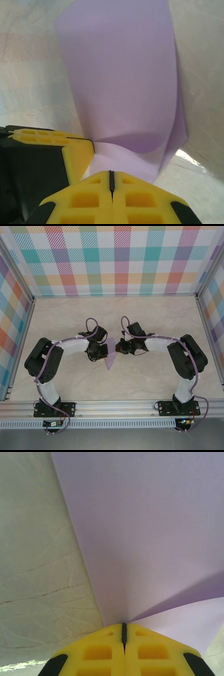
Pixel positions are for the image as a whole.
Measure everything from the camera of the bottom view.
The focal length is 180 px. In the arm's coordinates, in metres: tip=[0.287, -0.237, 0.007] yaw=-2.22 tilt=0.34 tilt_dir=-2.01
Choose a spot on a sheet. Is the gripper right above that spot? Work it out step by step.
Sheet: at (172, 522)
Where the gripper would land: (124, 633)
Gap right in the picture ≈ 0.021 m
Gap up in the picture ≈ 0.055 m
Picture right, in the arm's axes = (cos(yaw), sin(yaw)) = (cos(-2.22), sin(-2.22)) = (-0.605, -0.797)
Picture up, in the arm's axes = (-sin(yaw), cos(yaw)) = (0.797, -0.605)
Move = gap right × picture right + gap up × picture up = 0.021 × (-0.605, -0.797) + 0.055 × (0.797, -0.605) = (0.031, -0.050) m
Target = tip + move = (0.287, -0.237) + (0.031, -0.050) = (0.318, -0.287) m
Length of the move = √(0.031² + (-0.050)²) = 0.059 m
Lined up (within 0.02 m)? 0.059 ≥ 0.02, so no
